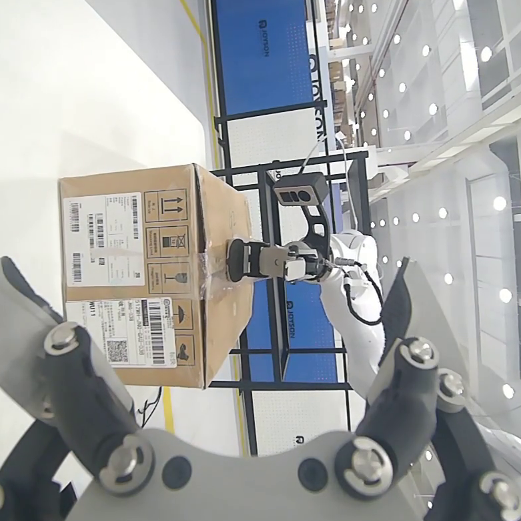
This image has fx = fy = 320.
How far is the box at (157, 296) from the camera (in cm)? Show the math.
Actual size ≈ 23.0 cm
Edge pixels: (153, 169), (161, 385)
Size in pixels = √((161 - 153)² + (385 - 169)²) = 216 px
Depth = focal length × actual size / size in pixels = 320 × 23.0 / 216 = 34.1 cm
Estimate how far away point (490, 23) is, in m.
3.724
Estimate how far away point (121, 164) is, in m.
0.484
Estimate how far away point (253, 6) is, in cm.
325.9
